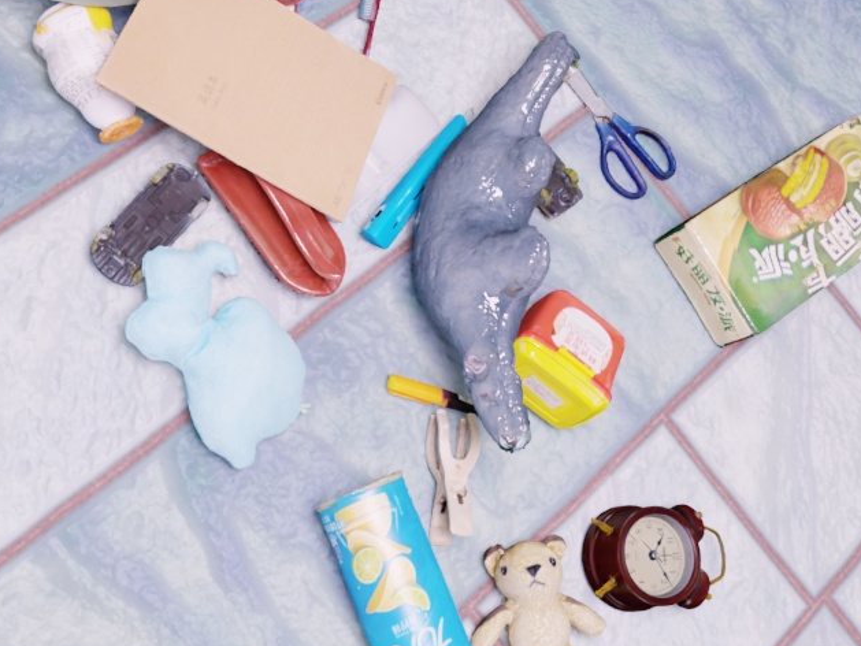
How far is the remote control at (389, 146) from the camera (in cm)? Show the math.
Edge pixels: (427, 107), (349, 212)
Physical size across the line of sight ≈ 10.8 cm
Size in pixels = √((427 - 349)² + (212 - 107)²) = 131 px
Focal length ≈ 1260 px
Distance from the camera = focal length × physical size / size in pixels = 1260 × 10.8 / 131 = 103.9 cm
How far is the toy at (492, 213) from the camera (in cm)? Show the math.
Edge pixels: (555, 32), (502, 449)
Physical size across the line of sight ≈ 33.2 cm
Size in pixels = √((555 - 502)² + (449 - 32)²) = 420 px
Distance from the camera = focal length × physical size / size in pixels = 1260 × 33.2 / 420 = 99.6 cm
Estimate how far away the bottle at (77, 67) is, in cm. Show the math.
Edge pixels: (64, 3), (106, 143)
Physical size across the line of sight ≈ 11.2 cm
Size in pixels = √((106 - 64)² + (143 - 3)²) = 146 px
Distance from the camera = focal length × physical size / size in pixels = 1260 × 11.2 / 146 = 96.7 cm
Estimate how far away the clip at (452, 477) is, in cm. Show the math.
Edge pixels: (448, 409), (448, 544)
Physical size across the line of sight ≈ 10.4 cm
Size in pixels = 544 - 409 = 135 px
Distance from the camera = focal length × physical size / size in pixels = 1260 × 10.4 / 135 = 97.1 cm
